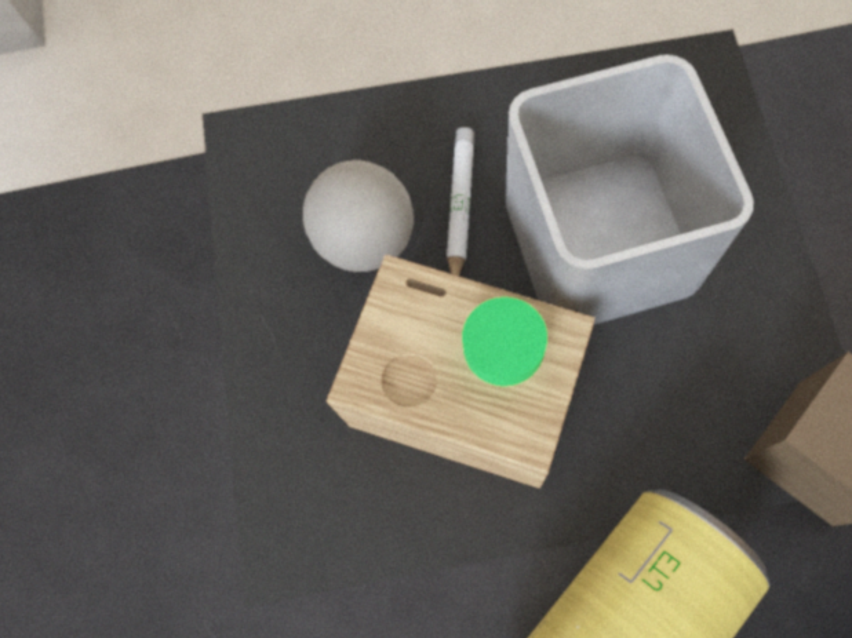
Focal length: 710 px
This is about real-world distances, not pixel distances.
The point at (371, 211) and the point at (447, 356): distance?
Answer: 84 mm.
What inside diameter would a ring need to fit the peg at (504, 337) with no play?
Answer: 38 mm.
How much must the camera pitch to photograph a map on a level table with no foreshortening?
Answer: 21 degrees.
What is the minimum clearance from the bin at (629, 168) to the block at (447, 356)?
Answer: 9 mm.
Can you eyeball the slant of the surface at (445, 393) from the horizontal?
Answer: 0 degrees.
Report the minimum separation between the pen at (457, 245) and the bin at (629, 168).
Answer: 20 mm.
